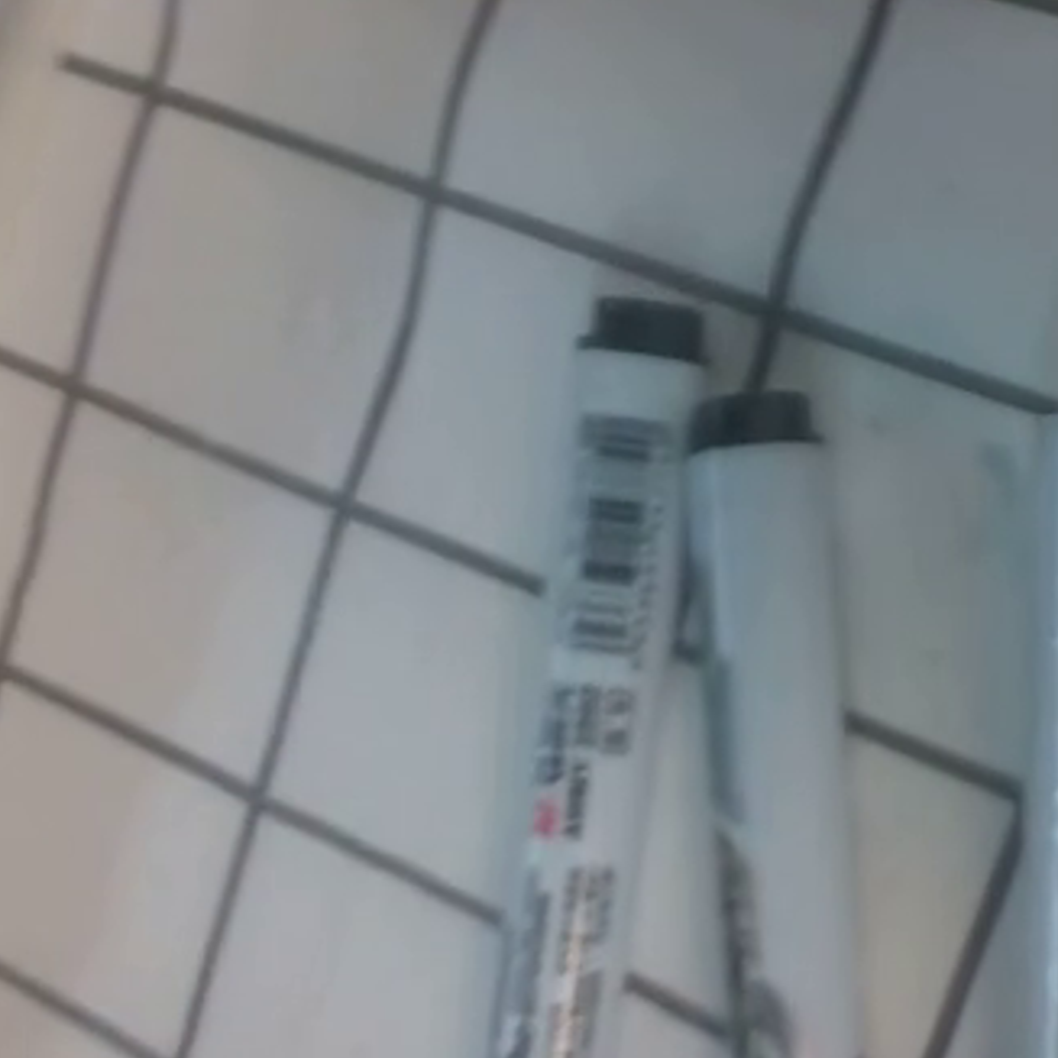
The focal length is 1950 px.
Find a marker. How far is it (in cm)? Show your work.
Position in the image: (639, 360)
Endpoints: (517, 902), (633, 917)
Apparent size = sqrt((633 - 517)**2 + (917 - 902)**2) = 117 px
Real size ~ 1.3 cm
Distance from the camera = focal length * real size / apparent size = 1950 * 1.3 / 117 = 21.7 cm
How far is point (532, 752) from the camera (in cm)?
24.2
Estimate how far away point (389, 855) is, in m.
0.252
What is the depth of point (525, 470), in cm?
24.2
